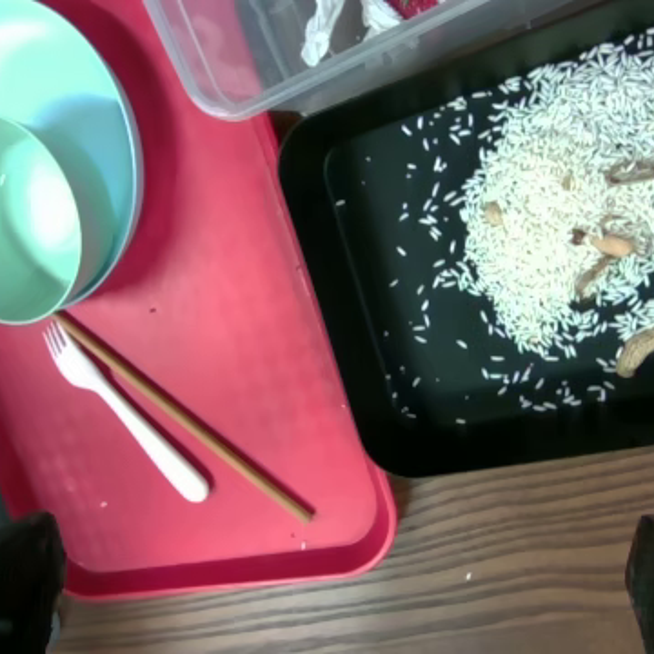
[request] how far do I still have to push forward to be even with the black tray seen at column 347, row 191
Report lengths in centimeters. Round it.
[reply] Looks like 24 centimetres.
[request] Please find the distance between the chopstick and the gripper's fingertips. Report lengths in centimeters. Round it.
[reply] About 33 centimetres.
